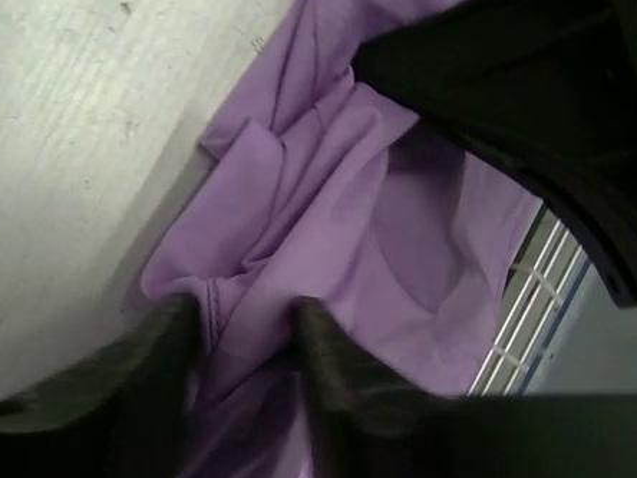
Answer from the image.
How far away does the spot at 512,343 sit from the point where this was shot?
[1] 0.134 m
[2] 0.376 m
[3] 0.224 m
2
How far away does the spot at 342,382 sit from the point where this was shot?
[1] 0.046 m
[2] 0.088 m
2
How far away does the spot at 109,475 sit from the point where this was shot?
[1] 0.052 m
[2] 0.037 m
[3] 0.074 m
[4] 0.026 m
3
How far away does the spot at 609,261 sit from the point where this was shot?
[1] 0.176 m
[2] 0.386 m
1
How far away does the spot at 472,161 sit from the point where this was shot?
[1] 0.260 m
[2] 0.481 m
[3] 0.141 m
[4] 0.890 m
1
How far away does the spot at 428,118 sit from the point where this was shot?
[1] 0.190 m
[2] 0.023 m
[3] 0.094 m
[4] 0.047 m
1
